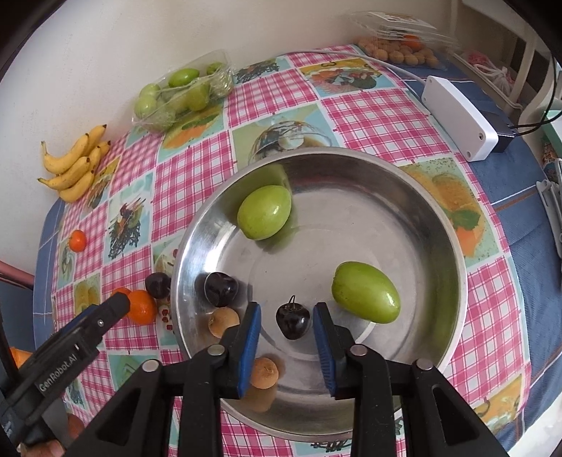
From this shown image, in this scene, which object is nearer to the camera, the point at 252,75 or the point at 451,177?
the point at 451,177

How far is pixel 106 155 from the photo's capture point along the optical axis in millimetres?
387

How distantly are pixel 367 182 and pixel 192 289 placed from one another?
0.178 m

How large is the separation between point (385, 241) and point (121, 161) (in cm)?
46.0

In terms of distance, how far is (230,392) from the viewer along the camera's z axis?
60mm

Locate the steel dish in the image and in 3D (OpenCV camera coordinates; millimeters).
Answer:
[417,190], at (105, -32, 147)

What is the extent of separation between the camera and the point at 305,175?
0.643 ft

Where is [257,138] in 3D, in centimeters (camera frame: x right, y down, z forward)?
(-2.8, -10.8, 24.9)

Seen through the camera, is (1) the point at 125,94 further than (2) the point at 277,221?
Yes

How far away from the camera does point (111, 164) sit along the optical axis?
35.3 cm

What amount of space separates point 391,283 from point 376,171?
0.091 m

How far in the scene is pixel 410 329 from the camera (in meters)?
0.138

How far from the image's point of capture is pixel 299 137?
0.233 meters

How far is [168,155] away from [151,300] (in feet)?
0.684

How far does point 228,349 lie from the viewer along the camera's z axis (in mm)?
78

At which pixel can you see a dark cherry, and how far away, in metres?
(293,321), 0.144 metres

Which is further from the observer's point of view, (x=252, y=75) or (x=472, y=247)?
(x=252, y=75)

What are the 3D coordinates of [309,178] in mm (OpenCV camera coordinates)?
(26, -45, 197)

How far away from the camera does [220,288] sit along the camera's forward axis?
0.553 ft
